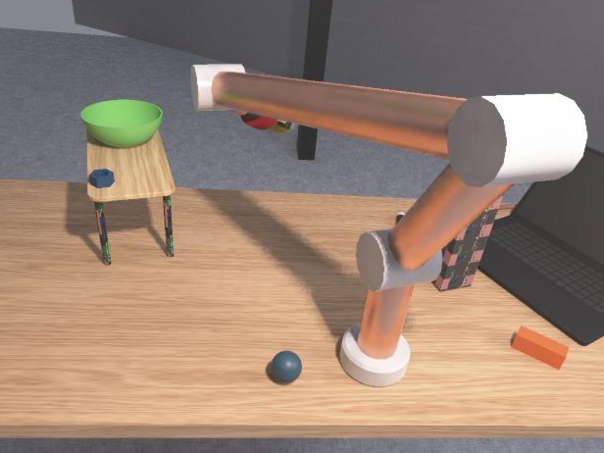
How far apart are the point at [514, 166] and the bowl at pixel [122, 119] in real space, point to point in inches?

31.2

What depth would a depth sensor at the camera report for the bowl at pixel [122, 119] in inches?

38.3

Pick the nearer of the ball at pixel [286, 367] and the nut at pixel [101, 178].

ball

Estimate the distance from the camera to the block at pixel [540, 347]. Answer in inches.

29.8

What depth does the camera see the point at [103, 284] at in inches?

32.3

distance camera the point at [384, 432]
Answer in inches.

25.9

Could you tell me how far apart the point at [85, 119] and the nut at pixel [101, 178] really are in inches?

7.5

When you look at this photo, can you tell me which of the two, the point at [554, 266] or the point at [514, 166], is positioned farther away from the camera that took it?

point at [554, 266]

